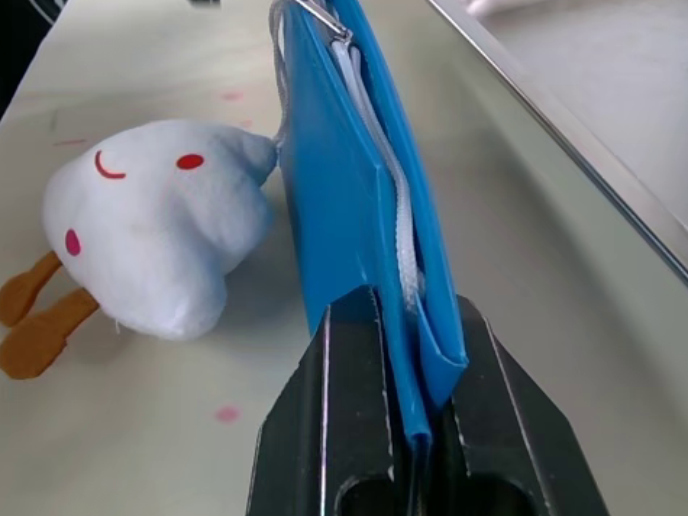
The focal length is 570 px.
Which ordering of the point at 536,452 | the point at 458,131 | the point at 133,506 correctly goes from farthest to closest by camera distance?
the point at 458,131 > the point at 133,506 > the point at 536,452

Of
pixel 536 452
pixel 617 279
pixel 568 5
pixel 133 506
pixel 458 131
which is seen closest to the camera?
pixel 536 452

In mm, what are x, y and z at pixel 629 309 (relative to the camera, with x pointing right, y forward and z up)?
(84, 168, -15)

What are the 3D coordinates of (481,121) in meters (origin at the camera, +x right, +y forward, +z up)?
(0.059, 0.246, 0.059)

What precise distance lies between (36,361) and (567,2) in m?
0.315

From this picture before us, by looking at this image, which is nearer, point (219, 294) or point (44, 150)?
point (219, 294)

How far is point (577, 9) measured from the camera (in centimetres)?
30.9

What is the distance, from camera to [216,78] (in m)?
0.304

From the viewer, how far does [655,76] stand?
259 mm

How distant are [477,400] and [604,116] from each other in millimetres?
213

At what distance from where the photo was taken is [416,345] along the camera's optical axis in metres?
0.072

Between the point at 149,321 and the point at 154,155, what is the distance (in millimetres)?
47

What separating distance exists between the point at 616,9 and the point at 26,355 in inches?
12.74

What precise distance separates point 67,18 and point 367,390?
432 millimetres

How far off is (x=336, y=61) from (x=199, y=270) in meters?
0.067

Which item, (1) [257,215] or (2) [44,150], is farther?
(2) [44,150]

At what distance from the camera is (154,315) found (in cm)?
15.1

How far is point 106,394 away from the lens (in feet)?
0.545

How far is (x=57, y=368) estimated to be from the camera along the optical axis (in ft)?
0.573

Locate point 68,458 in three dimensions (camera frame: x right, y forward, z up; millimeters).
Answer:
(-76, 152, -55)

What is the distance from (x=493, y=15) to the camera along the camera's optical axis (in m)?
0.308

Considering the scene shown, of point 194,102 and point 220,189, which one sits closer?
point 220,189

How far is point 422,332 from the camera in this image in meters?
0.070
